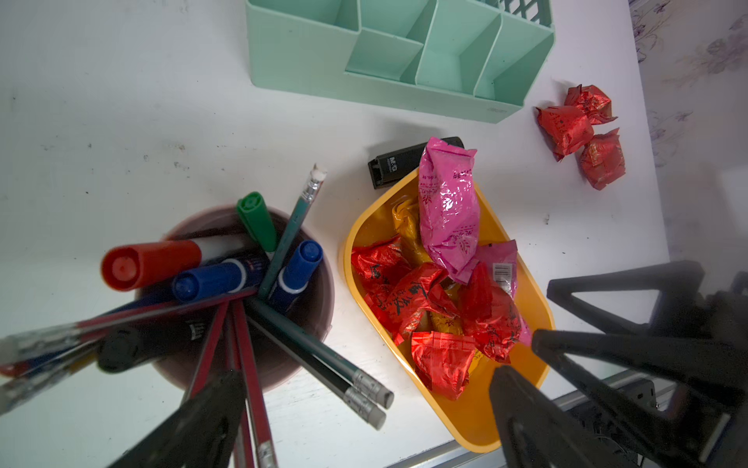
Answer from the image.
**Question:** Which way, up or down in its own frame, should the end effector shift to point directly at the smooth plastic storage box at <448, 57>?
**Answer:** It's up in the gripper's frame.

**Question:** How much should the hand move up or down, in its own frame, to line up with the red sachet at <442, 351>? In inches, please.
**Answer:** Move the gripper 4.1 in down.

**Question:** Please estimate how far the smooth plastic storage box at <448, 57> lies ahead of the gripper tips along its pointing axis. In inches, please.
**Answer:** 12.5 in along the approach axis.

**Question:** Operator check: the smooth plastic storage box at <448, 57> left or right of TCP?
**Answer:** The answer is right.

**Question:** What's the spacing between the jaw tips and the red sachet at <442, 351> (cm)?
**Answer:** About 15.6 cm straight-line.

